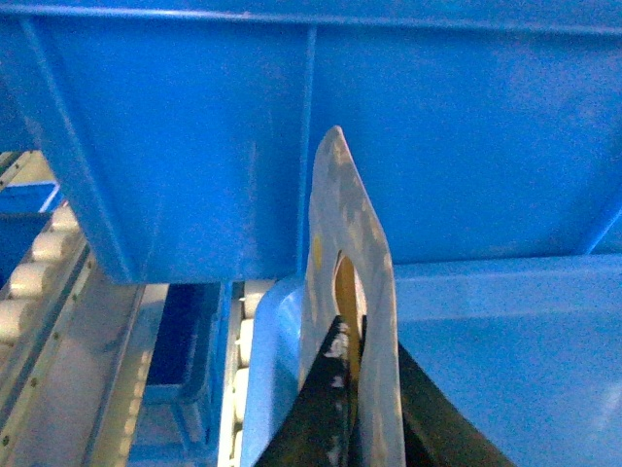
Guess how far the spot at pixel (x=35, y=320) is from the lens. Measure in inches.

10.9 in.

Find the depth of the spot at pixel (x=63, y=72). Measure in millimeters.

150 mm.

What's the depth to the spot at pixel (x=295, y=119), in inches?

6.8 in.

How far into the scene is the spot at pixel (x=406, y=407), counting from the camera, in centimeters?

6.8 cm.

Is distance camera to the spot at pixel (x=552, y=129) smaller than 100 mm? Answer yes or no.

No.

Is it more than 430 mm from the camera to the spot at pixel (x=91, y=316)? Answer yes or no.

No.

